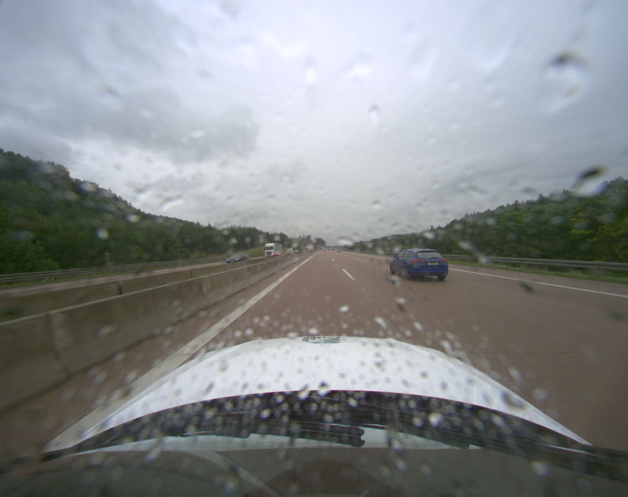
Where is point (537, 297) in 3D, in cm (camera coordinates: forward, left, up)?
(677, -631, -144)

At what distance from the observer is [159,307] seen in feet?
15.2

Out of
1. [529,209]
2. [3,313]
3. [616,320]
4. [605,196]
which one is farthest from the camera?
[529,209]

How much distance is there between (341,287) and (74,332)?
719 cm

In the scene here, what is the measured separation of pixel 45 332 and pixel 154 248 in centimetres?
6195

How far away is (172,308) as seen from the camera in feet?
16.4

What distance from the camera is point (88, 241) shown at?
123 ft

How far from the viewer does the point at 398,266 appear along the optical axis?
12.7 metres

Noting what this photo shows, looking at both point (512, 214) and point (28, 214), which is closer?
point (28, 214)

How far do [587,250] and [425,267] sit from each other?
1720 inches

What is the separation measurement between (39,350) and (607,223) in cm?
5434

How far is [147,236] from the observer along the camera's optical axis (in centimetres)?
4994

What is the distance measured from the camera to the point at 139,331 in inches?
157

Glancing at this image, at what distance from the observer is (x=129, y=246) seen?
146 ft

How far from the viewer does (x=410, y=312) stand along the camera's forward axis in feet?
17.7

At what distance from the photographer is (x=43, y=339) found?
2707 millimetres

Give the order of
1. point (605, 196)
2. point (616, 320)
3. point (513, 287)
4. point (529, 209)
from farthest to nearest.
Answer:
point (529, 209)
point (605, 196)
point (513, 287)
point (616, 320)

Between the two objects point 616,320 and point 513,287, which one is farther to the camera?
point 513,287

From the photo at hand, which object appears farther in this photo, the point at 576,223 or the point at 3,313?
the point at 576,223

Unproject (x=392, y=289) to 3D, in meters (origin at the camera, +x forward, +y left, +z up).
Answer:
(8.42, -2.67, -1.51)

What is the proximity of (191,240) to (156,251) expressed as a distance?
15.2m

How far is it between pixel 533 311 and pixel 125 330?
8.13 meters

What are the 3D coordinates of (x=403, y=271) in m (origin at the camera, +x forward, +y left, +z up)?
(11.75, -4.28, -1.23)
